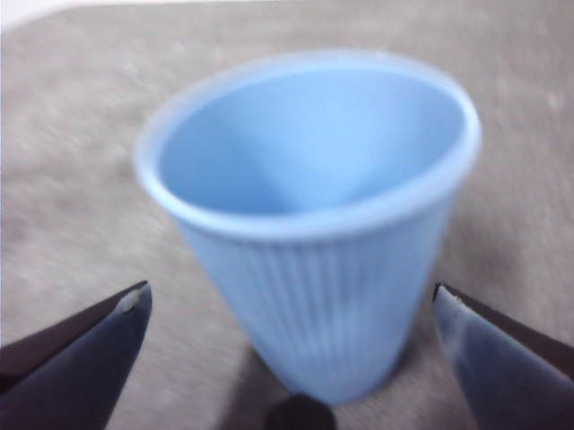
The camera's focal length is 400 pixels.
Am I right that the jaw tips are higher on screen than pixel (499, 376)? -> Yes.
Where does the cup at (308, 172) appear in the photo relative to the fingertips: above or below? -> Above.
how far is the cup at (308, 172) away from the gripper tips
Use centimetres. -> Approximately 4.6 cm.
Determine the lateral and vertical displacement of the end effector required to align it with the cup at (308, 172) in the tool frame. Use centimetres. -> Right: 0.5 cm / up: 3.2 cm.
